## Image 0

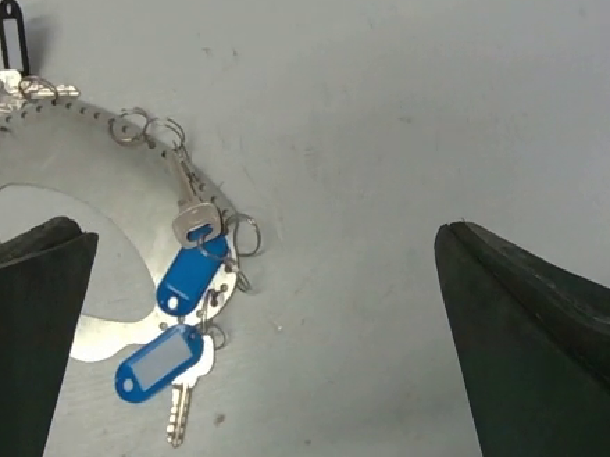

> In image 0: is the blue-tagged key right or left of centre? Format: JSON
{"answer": "left"}
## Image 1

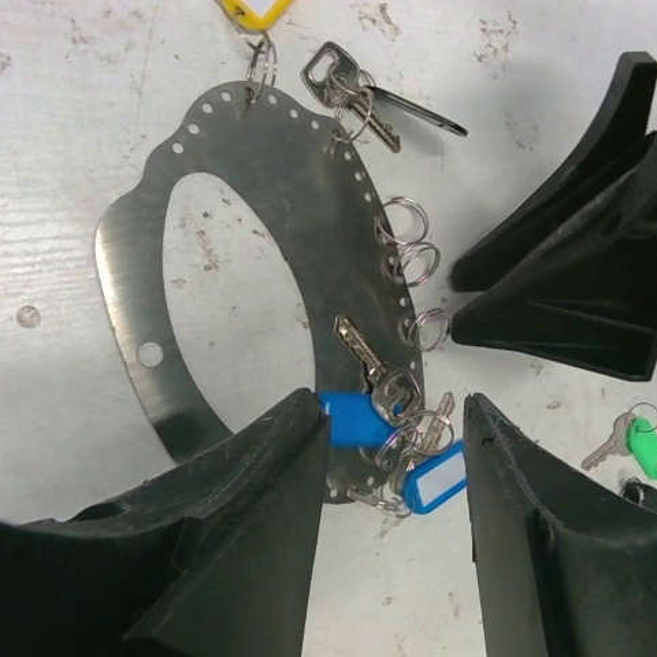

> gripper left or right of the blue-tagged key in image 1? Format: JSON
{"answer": "left"}
